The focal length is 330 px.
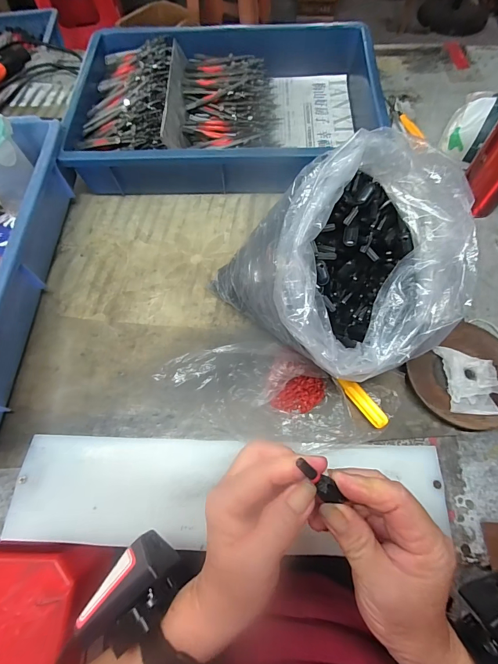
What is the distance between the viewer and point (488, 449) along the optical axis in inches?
12.96

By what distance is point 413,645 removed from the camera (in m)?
0.18

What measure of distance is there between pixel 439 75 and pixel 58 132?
634 mm

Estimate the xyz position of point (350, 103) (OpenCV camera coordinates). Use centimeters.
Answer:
(16.7, -37.5, 53.9)

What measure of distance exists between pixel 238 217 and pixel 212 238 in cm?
4.9

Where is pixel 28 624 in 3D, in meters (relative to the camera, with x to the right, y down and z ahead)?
(-0.276, 0.367, 0.413)

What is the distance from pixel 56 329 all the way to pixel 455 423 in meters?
0.45

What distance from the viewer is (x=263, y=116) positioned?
1.533 ft

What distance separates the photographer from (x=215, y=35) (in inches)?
20.80

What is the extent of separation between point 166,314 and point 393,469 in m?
0.30

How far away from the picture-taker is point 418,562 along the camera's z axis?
185 millimetres

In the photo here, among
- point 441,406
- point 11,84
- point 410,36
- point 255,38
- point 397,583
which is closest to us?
point 397,583

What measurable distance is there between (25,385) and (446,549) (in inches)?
16.09

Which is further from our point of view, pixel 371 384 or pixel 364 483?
pixel 371 384

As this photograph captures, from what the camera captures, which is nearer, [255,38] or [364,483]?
[364,483]

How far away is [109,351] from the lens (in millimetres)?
384

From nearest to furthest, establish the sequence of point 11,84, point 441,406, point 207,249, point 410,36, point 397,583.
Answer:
point 397,583
point 441,406
point 207,249
point 11,84
point 410,36

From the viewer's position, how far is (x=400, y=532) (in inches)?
7.46

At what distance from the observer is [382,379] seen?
35.1 cm

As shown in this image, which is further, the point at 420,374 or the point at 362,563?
the point at 420,374

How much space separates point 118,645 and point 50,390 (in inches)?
9.65

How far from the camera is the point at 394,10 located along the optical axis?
1.88 m

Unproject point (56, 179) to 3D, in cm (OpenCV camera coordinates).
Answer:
(-24.7, -19.6, 42.2)
